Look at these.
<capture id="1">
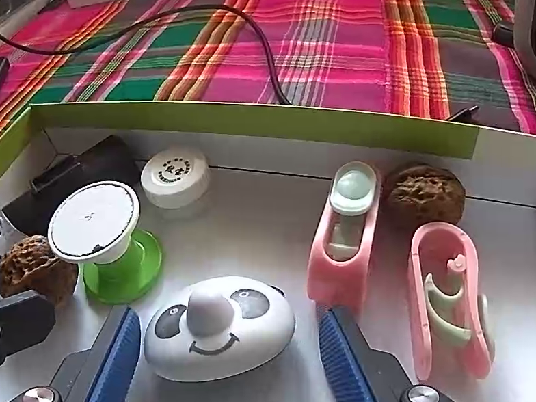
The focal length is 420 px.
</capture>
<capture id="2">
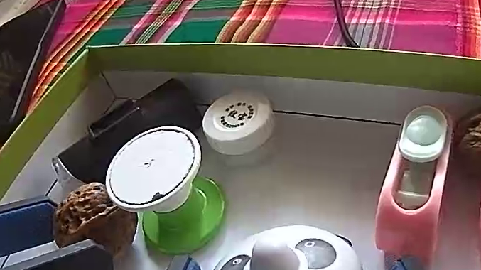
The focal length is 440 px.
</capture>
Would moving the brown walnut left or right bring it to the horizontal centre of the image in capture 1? Right.
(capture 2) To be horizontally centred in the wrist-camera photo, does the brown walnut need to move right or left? Right.
